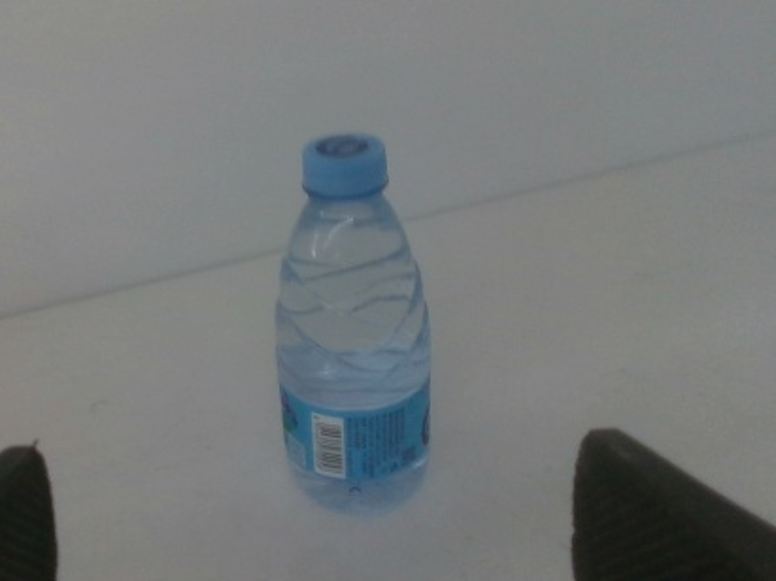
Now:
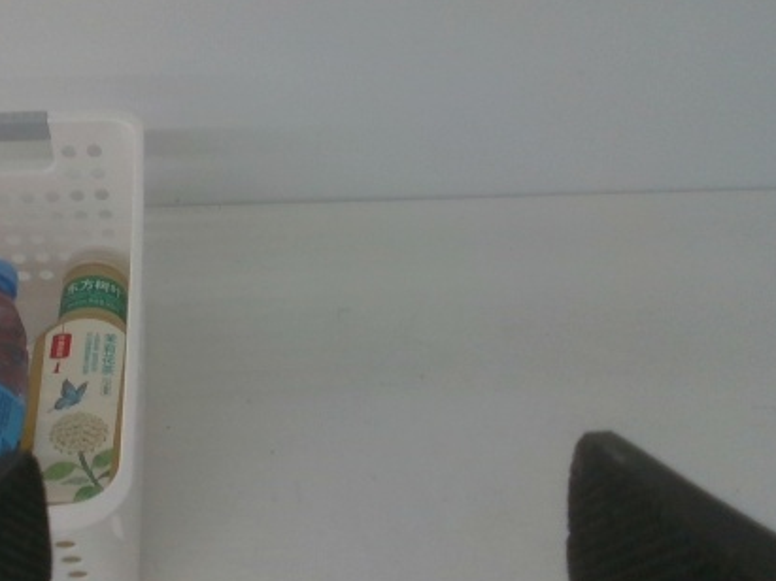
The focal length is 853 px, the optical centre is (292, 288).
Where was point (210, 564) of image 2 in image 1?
out of view
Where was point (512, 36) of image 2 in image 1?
[206, 67]
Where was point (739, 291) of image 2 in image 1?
[523, 285]
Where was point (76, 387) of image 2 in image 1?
out of view
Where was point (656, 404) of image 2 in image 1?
[471, 408]
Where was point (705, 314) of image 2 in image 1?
[496, 312]
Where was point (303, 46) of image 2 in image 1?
out of view
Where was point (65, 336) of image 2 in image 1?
out of view
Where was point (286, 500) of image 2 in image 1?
out of view
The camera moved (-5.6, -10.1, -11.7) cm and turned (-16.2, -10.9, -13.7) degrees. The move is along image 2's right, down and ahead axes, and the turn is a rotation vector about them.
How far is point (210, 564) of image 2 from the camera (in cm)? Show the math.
Match in image 1: out of view, so can't triangulate
Estimated depth ~ 46.0 cm
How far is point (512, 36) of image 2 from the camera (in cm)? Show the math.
Match in image 1: (206, 67)
Lens distortion: small
Corrected for the turn = (206, 67) rotated by (16.2, 10.9, 13.7) degrees = (462, -215)
Parallax in y = -215 - 36 = -251 px
Pixels from centre = -215 - 288 = -503 px
Depth = (focal length * move down - pixels from centre * move ahead) / parallax = (853 * (-10.1) - (-503) * (-11.7)) / (-251) = (-8615.3 - 5885.1) / (-251) = -14500.4 / (-251) = 57.8 cm
